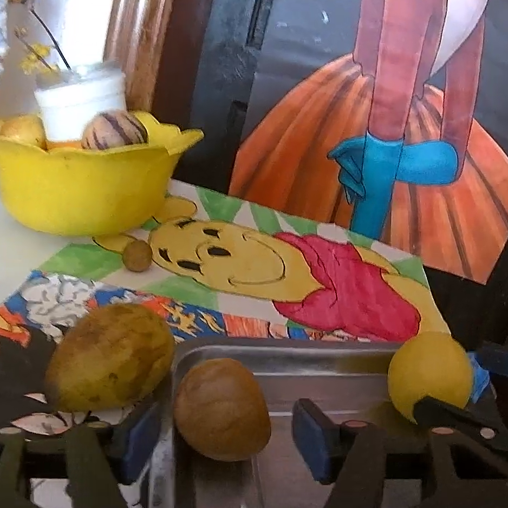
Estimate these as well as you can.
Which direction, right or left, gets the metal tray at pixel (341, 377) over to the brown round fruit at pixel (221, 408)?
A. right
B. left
B
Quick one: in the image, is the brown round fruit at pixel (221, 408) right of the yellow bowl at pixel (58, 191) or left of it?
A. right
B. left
A
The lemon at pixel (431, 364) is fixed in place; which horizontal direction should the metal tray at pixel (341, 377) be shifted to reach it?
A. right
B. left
A
